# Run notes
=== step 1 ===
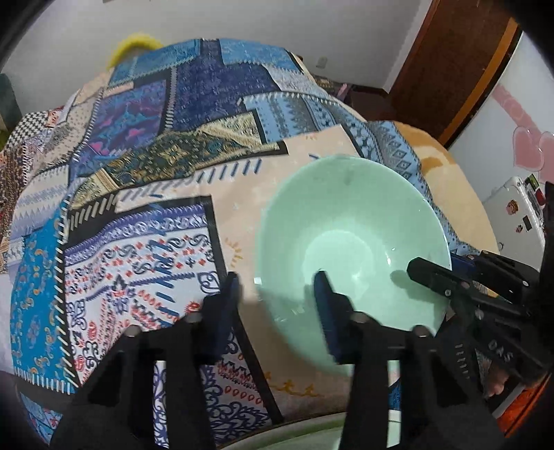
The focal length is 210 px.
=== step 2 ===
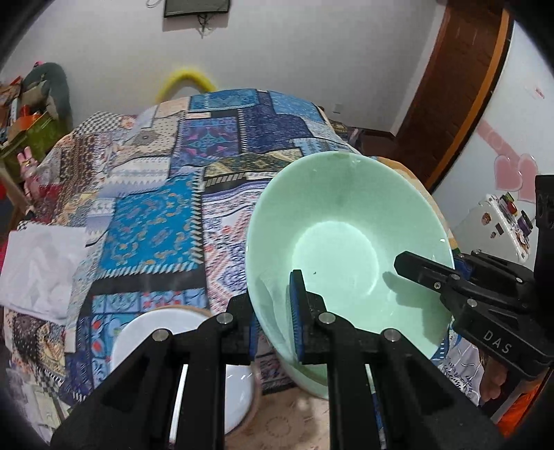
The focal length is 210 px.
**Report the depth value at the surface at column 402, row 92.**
~164.2 centimeters

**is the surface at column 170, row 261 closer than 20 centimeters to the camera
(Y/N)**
N

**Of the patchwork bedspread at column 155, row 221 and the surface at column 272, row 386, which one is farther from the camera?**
the patchwork bedspread at column 155, row 221

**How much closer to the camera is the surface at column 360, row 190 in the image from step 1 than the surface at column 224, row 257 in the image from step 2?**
14.1 centimeters

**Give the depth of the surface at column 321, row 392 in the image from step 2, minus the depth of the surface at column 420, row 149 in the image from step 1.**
-5.5 centimeters

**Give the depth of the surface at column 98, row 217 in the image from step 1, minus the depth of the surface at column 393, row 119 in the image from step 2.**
-179.0 centimeters

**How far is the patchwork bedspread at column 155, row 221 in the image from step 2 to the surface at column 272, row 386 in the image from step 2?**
~29.5 centimeters

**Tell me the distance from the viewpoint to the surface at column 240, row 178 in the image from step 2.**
~38.2 centimeters

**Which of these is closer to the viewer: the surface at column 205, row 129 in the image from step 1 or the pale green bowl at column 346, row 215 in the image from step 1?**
the pale green bowl at column 346, row 215 in the image from step 1

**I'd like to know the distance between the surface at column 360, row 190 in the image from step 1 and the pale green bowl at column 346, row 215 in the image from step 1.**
~2.2 centimeters

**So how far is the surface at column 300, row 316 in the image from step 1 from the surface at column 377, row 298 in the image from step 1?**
~6.7 centimeters

